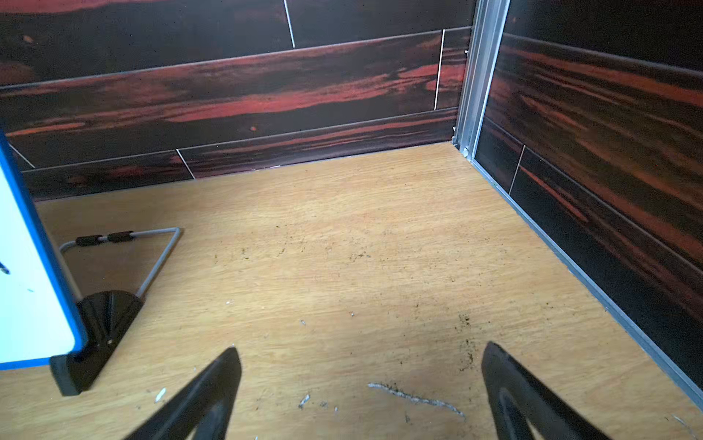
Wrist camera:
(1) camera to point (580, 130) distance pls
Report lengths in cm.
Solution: 26.8 centimeters, roughly.
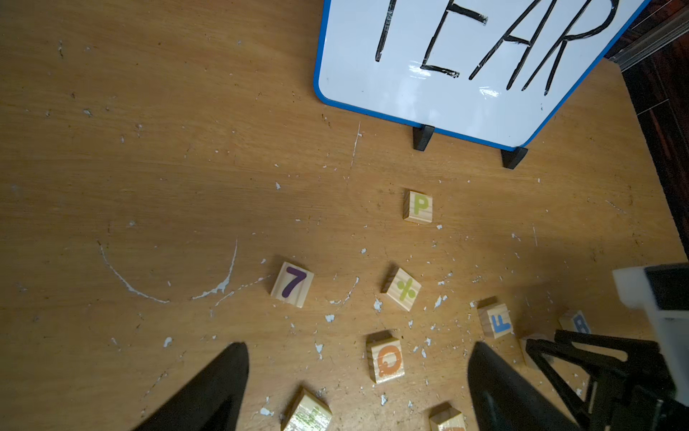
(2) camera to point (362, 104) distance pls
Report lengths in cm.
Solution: 27.3 centimeters, roughly.
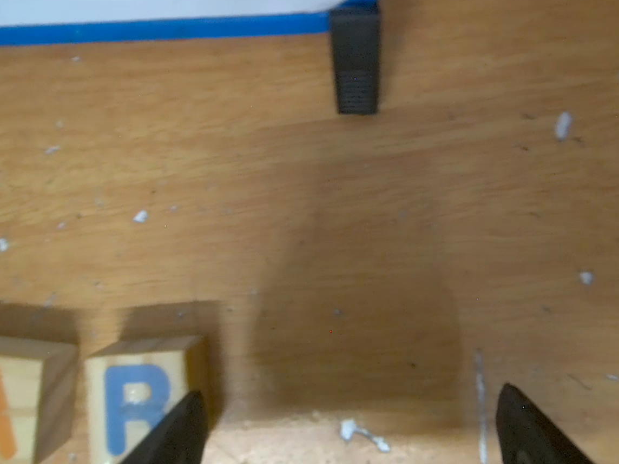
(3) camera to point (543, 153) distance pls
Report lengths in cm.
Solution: 10.9 centimeters, roughly.
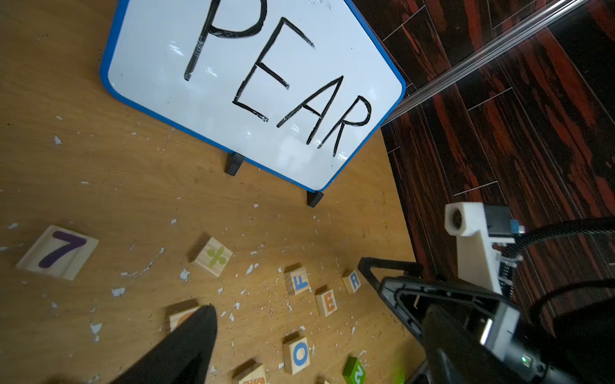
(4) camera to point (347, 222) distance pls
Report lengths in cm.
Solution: 47.8 centimeters, roughly.
